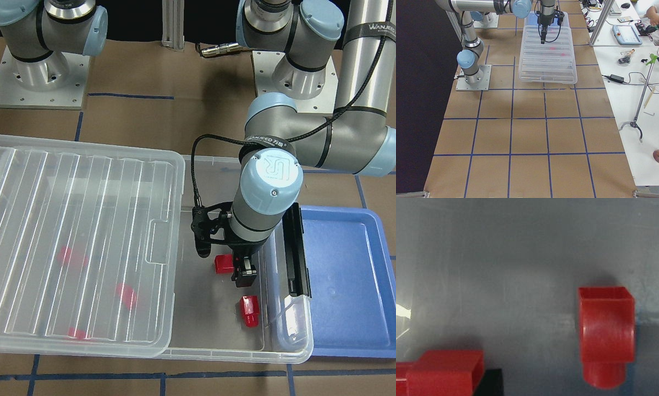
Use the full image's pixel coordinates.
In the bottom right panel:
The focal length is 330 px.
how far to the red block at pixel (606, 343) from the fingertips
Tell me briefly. The gap is 29 mm.
